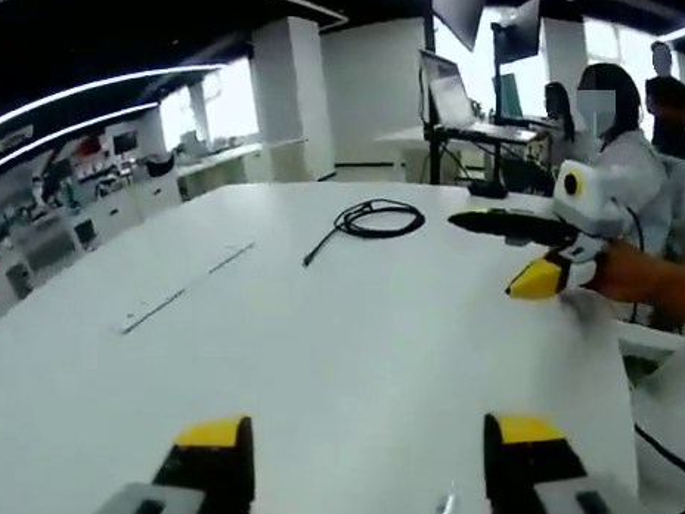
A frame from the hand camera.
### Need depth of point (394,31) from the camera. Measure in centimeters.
422.7 cm

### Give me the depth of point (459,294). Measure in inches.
13.7 in

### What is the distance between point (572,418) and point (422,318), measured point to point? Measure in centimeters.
18.7 cm

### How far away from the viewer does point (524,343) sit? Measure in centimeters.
25.7 cm

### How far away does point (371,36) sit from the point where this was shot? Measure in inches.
175.7 in

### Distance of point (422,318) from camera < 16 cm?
no

